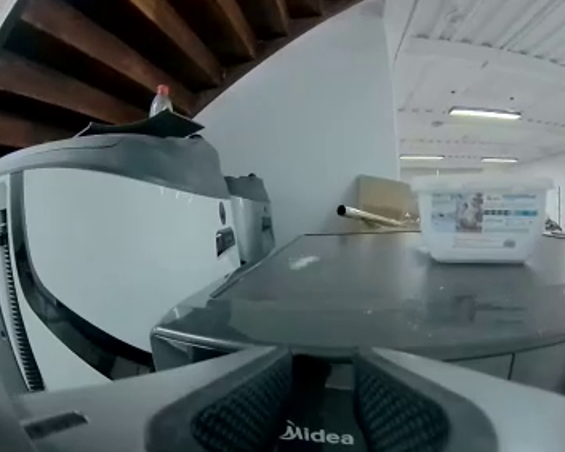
The camera is separated from the surface at (549, 273) by 0.5 ft.
From the lens, the surface at (522, 130) is about 9.5 ft away.
The distance separating the surface at (341, 164) and the surface at (306, 53) is roughly 2.6 ft.
When the surface at (420, 159) and the surface at (500, 104) are compared by camera distance, the farther is the surface at (420, 159).
The estimated depth of the surface at (341, 164) from the camera is 4.9 ft.
The direct distance between the surface at (405, 130) and the surface at (522, 130) works out to 7.4 ft.
Along the camera's viewing axis, the surface at (306, 53) is 4.7 ft out.
Measured point to point, the surface at (420, 159) and the surface at (500, 104) are 7.1 ft apart.
